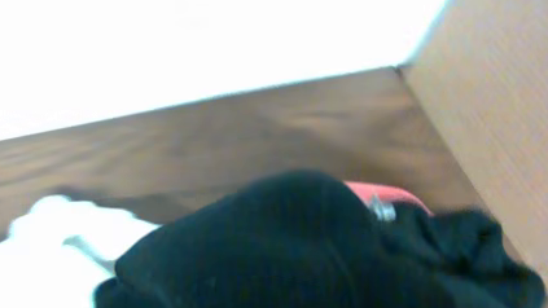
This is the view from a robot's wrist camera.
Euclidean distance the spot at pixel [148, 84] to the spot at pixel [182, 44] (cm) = 5.4
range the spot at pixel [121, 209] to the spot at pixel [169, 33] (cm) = 15.7
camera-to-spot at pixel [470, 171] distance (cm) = 44.0
